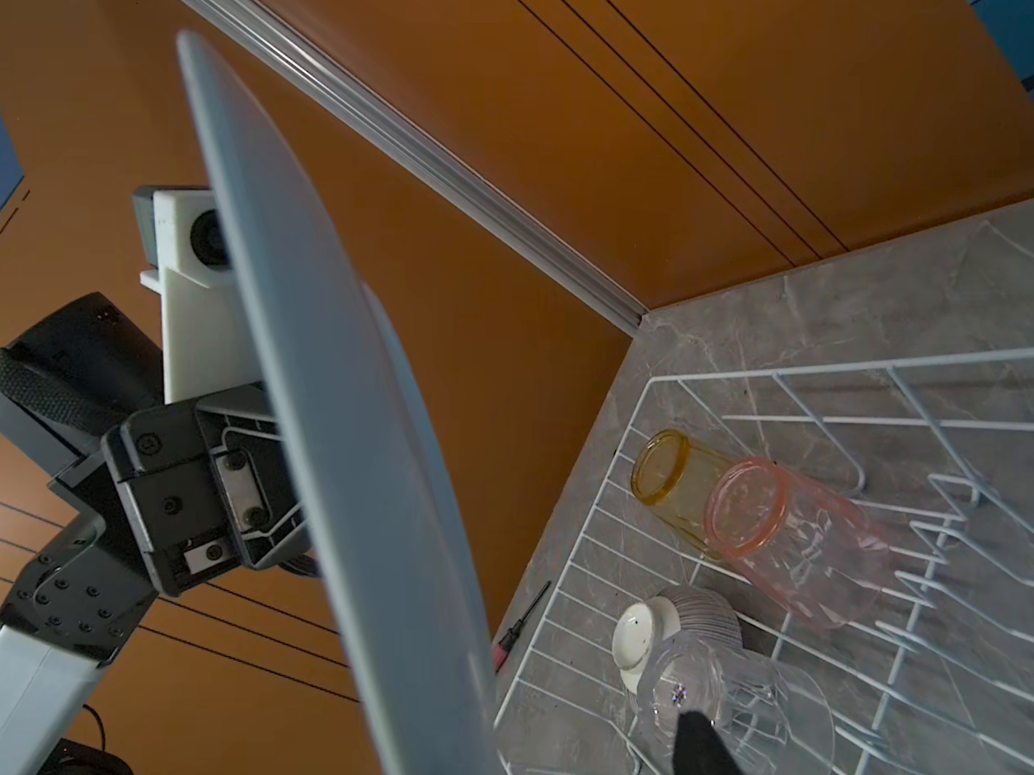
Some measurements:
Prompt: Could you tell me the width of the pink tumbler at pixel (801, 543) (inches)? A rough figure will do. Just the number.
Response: 3

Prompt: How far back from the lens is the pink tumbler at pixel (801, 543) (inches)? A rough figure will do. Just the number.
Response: 13

